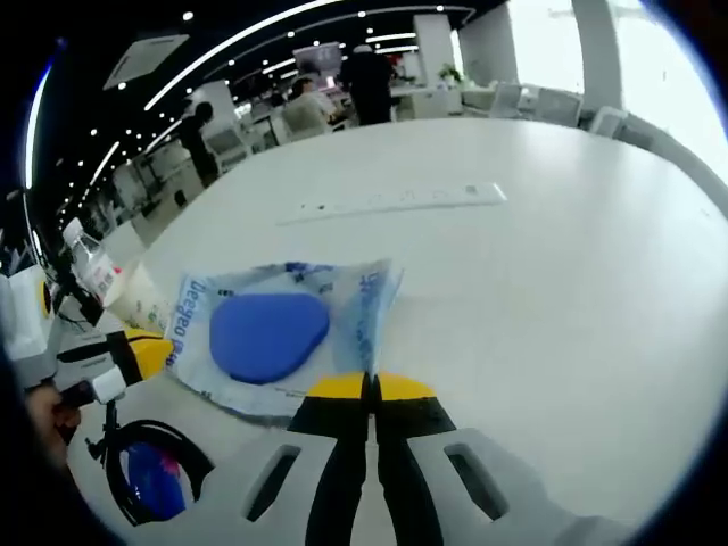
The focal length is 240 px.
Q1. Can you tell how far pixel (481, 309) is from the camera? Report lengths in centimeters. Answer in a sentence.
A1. I'd estimate 15.5 cm.

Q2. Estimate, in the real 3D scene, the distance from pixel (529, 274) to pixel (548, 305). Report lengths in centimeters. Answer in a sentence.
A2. It comes to 3.3 cm.

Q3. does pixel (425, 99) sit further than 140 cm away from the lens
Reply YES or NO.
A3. YES.

